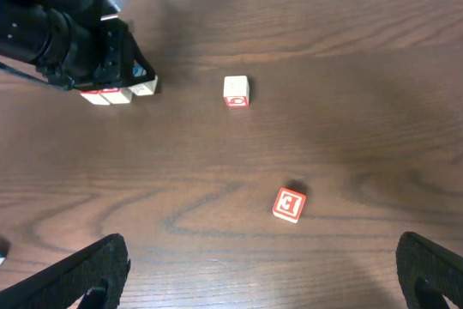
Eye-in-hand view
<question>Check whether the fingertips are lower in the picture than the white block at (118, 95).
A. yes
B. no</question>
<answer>A</answer>
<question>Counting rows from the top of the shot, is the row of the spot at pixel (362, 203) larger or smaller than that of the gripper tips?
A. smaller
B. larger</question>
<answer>A</answer>
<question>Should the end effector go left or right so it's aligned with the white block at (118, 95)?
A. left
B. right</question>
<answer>A</answer>
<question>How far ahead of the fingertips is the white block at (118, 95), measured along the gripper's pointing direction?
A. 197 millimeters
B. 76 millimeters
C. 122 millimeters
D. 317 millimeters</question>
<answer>D</answer>
